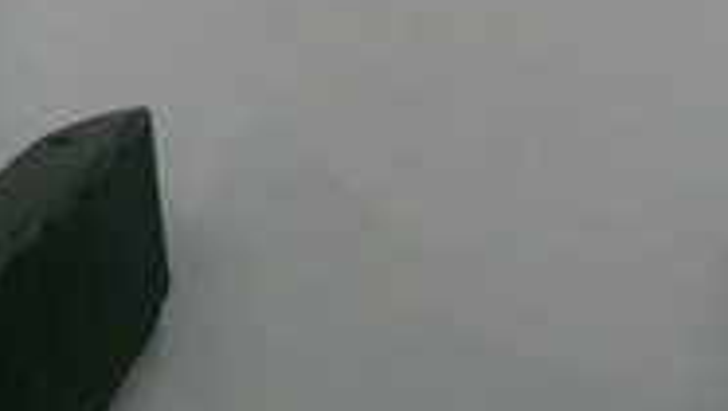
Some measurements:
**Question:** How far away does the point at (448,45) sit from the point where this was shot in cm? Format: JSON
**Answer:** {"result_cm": 11.5}

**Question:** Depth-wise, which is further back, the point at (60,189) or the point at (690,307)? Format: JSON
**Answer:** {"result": "point at (690,307)"}

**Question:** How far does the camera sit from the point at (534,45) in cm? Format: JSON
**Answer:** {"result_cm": 11.4}

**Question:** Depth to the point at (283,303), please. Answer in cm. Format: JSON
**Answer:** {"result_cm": 10.4}

